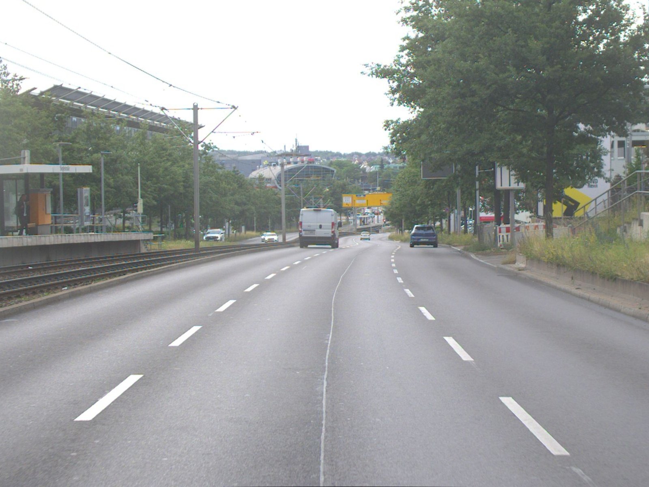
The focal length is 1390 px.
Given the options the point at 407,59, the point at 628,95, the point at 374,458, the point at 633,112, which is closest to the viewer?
the point at 374,458

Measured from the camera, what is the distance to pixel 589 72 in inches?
1616

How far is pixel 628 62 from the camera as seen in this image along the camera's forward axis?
135ft

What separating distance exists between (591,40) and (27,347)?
28389 mm

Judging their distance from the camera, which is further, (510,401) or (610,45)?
(610,45)

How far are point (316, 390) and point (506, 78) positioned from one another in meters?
30.1

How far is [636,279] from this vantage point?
25.8 meters

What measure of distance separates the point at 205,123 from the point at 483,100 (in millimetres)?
27817

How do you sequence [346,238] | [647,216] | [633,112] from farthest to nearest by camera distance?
[346,238]
[633,112]
[647,216]

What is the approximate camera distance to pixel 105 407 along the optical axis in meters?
11.7

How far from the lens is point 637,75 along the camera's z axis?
40997 millimetres

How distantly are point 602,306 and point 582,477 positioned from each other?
17.3m

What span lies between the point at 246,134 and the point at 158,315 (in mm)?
47025

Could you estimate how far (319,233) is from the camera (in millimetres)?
77539

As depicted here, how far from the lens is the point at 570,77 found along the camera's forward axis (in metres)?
41.1

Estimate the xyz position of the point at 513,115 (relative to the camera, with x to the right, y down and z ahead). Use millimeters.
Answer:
(6462, -4362, 47446)

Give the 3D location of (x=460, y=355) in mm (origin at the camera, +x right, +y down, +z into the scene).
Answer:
(1604, 1308, 16372)

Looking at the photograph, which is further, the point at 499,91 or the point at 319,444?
the point at 499,91

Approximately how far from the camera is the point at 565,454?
31.2 feet

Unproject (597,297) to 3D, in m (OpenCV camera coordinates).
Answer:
(5.31, 1.04, 26.98)

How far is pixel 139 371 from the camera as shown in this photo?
1453 centimetres

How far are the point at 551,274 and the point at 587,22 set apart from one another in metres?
9.09

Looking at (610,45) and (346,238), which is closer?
(610,45)
